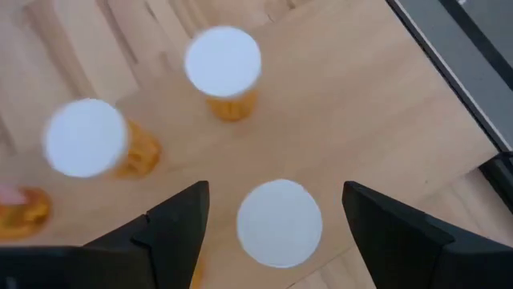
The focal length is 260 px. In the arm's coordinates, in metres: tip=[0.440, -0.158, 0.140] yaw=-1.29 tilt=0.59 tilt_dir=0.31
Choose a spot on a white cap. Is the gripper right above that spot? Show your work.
White cap: at (278, 216)
Spot straight below the gripper: (275, 194)
Gap right in the picture ≈ 0.002 m
Gap up in the picture ≈ -0.012 m
Picture right, in the arm's axes = (cos(yaw), sin(yaw)) = (cos(-1.29), sin(-1.29)) = (0.277, -0.961)
Picture up, in the arm's axes = (-sin(yaw), cos(yaw)) = (0.961, 0.277)
Move = gap right · picture right + gap up · picture up = 0.002 · (0.277, -0.961) + (-0.012) · (0.961, 0.277) = (-0.011, -0.005) m
Goal = tip + move = (0.440, -0.158) + (-0.011, -0.005) = (0.429, -0.163) m
Length of the move = √((-0.011)² + (-0.005)²) = 0.012 m
Lined up (within 0.02 m)? 0.012 < 0.02, so yes
